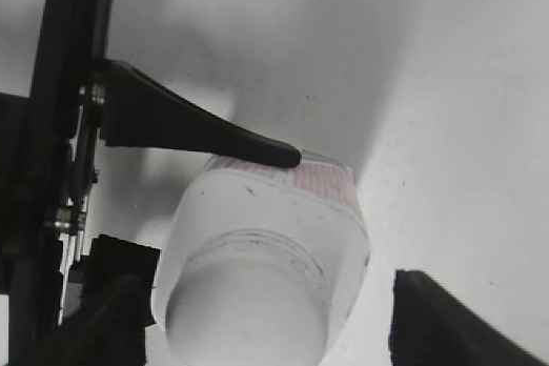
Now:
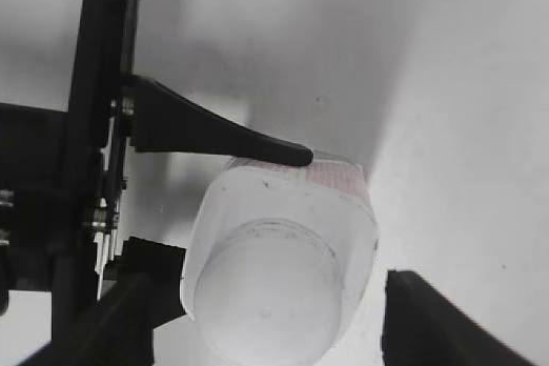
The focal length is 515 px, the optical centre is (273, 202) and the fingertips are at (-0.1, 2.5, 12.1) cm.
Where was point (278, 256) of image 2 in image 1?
[261, 275]
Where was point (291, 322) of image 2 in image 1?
[273, 348]
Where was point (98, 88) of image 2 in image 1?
[65, 72]
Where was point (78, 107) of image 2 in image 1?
[41, 94]
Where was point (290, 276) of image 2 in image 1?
[274, 298]
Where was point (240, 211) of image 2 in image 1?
[220, 219]
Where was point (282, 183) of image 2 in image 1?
[267, 189]
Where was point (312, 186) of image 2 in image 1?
[300, 194]
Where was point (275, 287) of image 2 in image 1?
[256, 310]
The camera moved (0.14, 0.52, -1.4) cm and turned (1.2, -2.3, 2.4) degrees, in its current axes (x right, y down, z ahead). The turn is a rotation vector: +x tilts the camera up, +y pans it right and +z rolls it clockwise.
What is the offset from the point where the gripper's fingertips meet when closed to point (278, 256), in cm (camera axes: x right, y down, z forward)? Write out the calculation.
Same point in image 1: (261, 275)
Lens distortion: small
Corrected for the turn = (261, 275) rotated by (-1.2, 2.3, -2.4) degrees = (285, 286)
Parallax in y = 286 − 256 = 30 px
Pixels from centre = 286 − 202 = 84 px
Depth = (focal length × move down − pixels from centre × move ahead) ÷ parallax = (515 × 0.52 − 84 × (-1.4)) ÷ 30 = (267.8 − (-117.6)) ÷ 30 = 385.4 ÷ 30 = 12.8 cm
Right of the camera = (x − centre x) × depth ÷ focal length = (278 − 273) × 12.8 ÷ 515 = 0.1 cm
Down from the camera = (y − centre y) × depth ÷ focal length = (256 − 202) × 12.8 ÷ 515 = 1.3 cm
From the fingertips = (right, down, depth) − fingertips = (0.1, 1.3, 12.8) − (-0.1, 2.5, 12.1) = (0.2, -1.2, 0.7) cm
Between the fingers? maybe
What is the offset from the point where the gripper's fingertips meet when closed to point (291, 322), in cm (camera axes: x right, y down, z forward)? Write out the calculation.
Same point in image 1: (273, 348)
Lens distortion: small
Corrected for the turn = (273, 348) rotated by (-1.2, 2.3, -2.4) degrees = (300, 359)
Parallax in y = 359 − 322 = 37 px
Pixels from centre = 359 − 202 = 157 px
Depth = (focal length × move down − pixels from centre × move ahead) ÷ parallax = (515 × 0.52 − 157 × (-1.4)) ÷ 37 = (267.8 − (-219.8)) ÷ 37 = 487.6 ÷ 37 = 13.2 cm
Right of the camera = (x − centre x) × depth ÷ focal length = (291 − 273) × 13.2 ÷ 515 = 0.5 cm
Down from the camera = (y − centre y) × depth ÷ focal length = (322 − 202) × 13.2 ÷ 515 = 3.1 cm
From the fingertips = (right, down, depth) − fingertips = (0.5, 3.1, 13.2) − (-0.1, 2.5, 12.1) = (0.6, 0.6, 1.1) cm
Between the fingers? maybe
